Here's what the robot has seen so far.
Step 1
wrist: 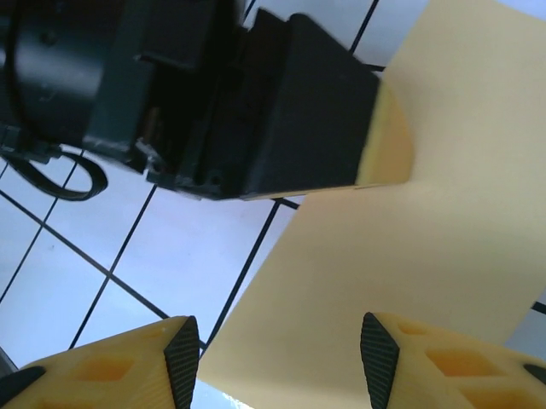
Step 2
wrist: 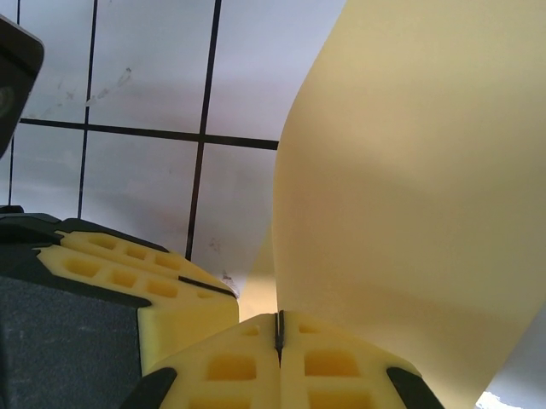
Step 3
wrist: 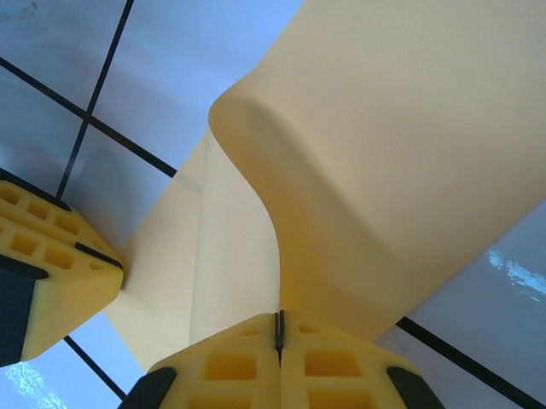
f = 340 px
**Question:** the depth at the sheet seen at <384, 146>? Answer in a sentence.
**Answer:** The z-distance from the camera to the sheet seen at <384, 146> is 104 mm.

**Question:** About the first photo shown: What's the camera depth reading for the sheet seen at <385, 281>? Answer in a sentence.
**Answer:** The sheet seen at <385, 281> appears at a camera distance of 126 mm.

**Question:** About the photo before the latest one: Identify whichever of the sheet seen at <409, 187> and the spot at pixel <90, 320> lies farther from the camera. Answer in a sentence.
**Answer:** Between the sheet seen at <409, 187> and the spot at pixel <90, 320>, the greater distance from the camera belongs to the sheet seen at <409, 187>.

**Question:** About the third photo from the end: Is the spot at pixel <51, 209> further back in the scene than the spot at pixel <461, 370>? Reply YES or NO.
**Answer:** YES

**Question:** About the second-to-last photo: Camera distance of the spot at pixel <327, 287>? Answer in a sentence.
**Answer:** The z-distance from the camera to the spot at pixel <327, 287> is 133 mm.

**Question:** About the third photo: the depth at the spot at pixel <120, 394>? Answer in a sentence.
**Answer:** The spot at pixel <120, 394> lies at roughly 149 mm from the camera.

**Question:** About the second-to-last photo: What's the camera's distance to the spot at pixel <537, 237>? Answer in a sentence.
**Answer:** The spot at pixel <537, 237> lies at roughly 99 mm from the camera.

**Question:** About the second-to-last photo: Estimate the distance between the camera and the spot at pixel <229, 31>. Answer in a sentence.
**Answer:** The distance from the camera to the spot at pixel <229, 31> is 154 mm.

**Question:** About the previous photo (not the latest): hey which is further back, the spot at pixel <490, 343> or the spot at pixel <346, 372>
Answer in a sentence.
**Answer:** In terms of distance to the camera, between the spot at pixel <490, 343> and the spot at pixel <346, 372> the larger belongs to the spot at pixel <490, 343>.

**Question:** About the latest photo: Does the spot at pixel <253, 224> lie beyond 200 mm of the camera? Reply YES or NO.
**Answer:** NO

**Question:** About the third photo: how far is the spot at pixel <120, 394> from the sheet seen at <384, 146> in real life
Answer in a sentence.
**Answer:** The sheet seen at <384, 146> and the spot at pixel <120, 394> are 152 mm apart.

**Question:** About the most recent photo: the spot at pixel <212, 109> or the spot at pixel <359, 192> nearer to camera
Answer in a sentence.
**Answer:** Out of the spot at pixel <212, 109> and the spot at pixel <359, 192>, closest to the camera is the spot at pixel <359, 192>.

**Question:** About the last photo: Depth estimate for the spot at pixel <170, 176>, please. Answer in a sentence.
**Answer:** The estimated depth of the spot at pixel <170, 176> from the camera is 137 mm.

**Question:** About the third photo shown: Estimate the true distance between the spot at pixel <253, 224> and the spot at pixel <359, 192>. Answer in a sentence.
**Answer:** The actual distance between the spot at pixel <253, 224> and the spot at pixel <359, 192> is close to 38 mm.

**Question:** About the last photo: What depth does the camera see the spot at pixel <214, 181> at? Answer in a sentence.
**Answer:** The distance between the lens and the spot at pixel <214, 181> is 126 mm.

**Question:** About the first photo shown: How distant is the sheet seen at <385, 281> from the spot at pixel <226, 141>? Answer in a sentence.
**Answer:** The sheet seen at <385, 281> lies at a distance from the spot at pixel <226, 141> of about 77 mm.

